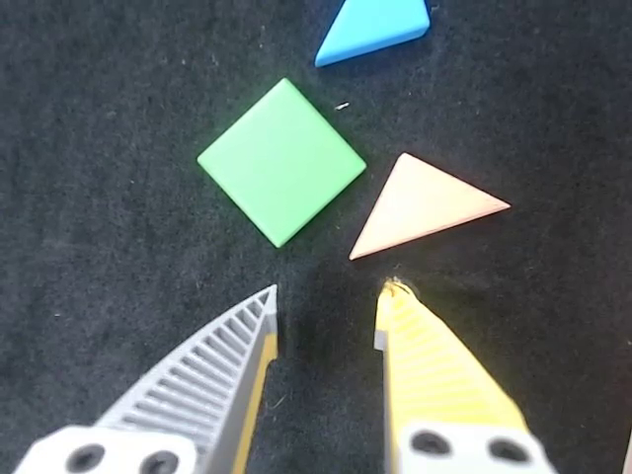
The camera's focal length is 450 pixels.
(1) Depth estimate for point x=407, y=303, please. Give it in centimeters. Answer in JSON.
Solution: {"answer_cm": 12.0}
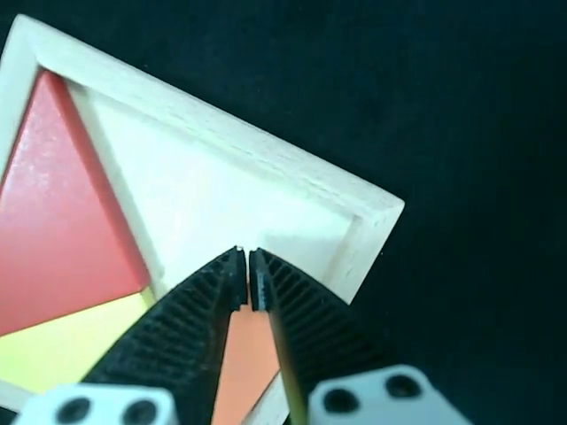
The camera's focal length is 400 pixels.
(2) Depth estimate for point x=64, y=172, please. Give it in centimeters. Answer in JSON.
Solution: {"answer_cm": 13.0}
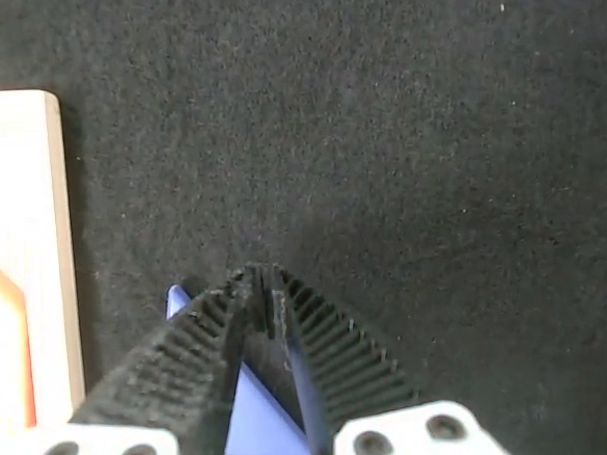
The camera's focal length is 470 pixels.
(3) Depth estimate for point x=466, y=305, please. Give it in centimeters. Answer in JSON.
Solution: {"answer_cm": 14.7}
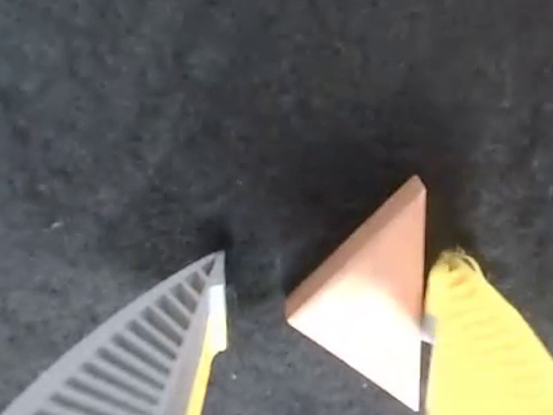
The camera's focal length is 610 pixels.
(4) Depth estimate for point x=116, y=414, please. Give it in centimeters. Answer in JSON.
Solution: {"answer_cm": 8.5}
